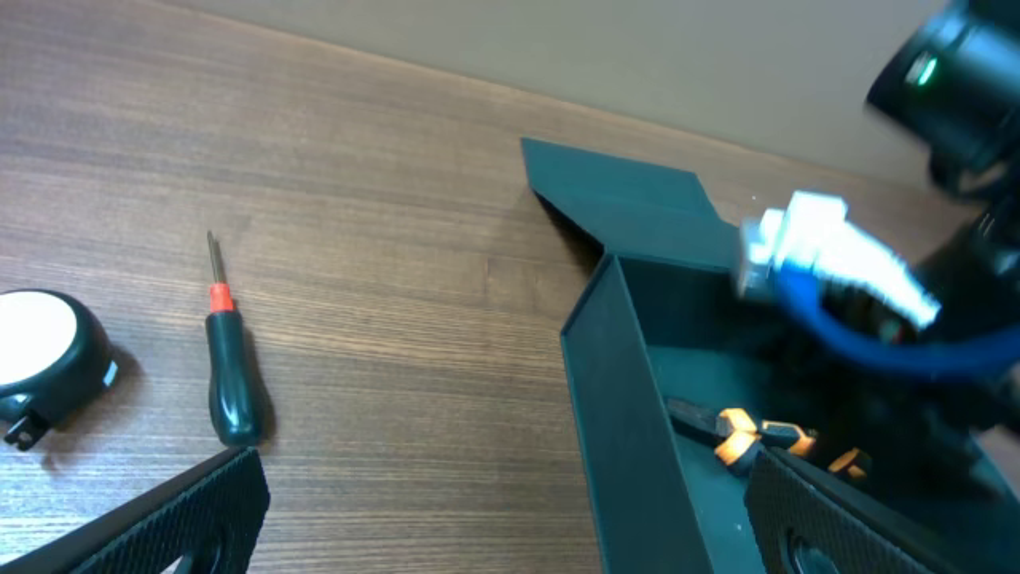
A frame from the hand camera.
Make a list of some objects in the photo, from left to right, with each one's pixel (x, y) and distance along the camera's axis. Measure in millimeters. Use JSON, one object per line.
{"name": "black tape measure", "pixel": [56, 356], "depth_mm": 211}
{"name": "screwdriver", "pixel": [238, 399], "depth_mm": 236}
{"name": "dark green box", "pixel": [660, 314], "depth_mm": 341}
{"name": "black and orange tool", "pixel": [735, 436], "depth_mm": 305}

